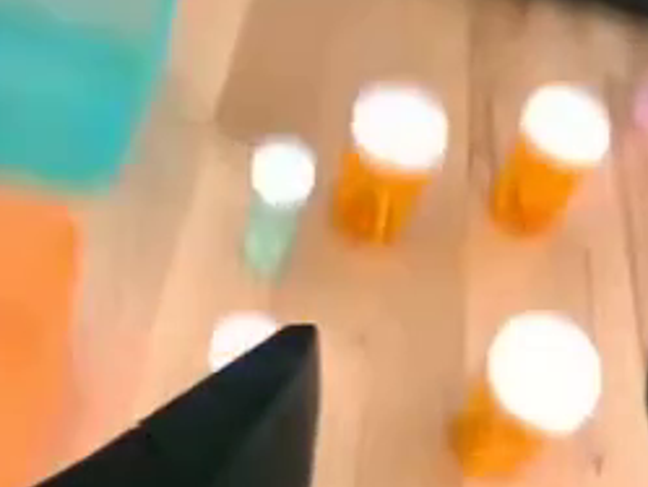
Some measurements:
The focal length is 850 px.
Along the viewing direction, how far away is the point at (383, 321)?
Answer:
40 cm
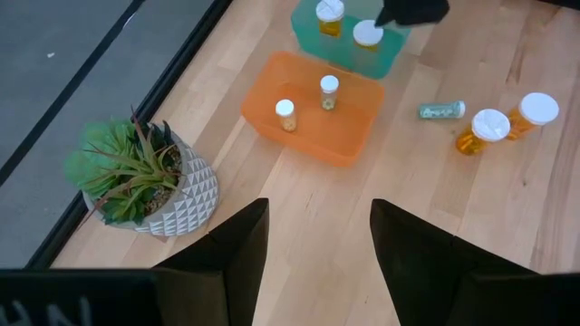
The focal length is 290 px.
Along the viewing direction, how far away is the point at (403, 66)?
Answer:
51 cm
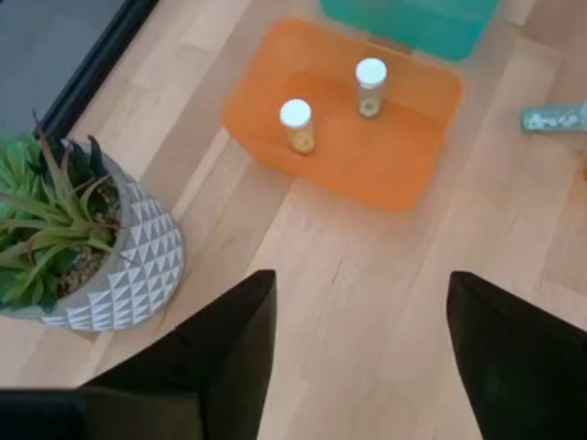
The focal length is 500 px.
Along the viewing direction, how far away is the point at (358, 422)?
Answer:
40 cm
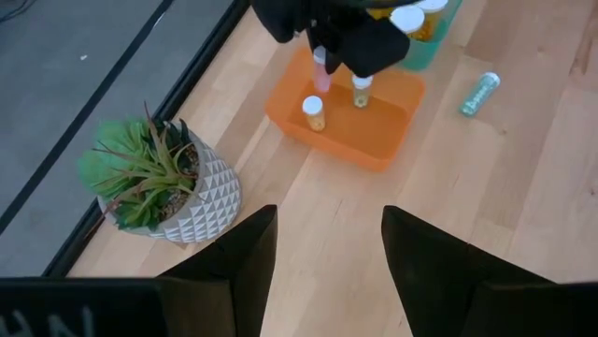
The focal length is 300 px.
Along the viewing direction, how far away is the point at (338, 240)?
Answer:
40 cm
